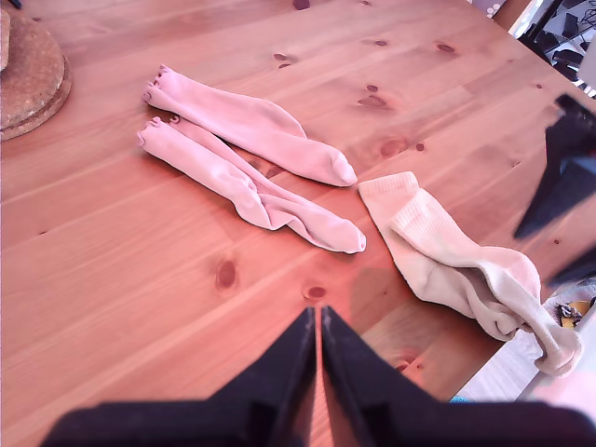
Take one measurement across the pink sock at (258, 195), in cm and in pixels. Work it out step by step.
Real size ≈ 23.5 cm
Opposite edges: (147, 125), (348, 253)
Size in pixels = √((348 - 147)² + (253 - 125)²) = 238 px
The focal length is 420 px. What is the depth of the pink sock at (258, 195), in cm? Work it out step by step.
Distance from the camera = focal length · real size / size in pixels = 420 · 23.5 / 238 = 41.5 cm
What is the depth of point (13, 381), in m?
0.30
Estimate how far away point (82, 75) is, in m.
0.47
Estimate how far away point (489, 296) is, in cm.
39.1
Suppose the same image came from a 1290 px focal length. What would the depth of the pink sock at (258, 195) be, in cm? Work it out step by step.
Distance from the camera = focal length · real size / size in pixels = 1290 · 23.5 / 238 = 127.4 cm
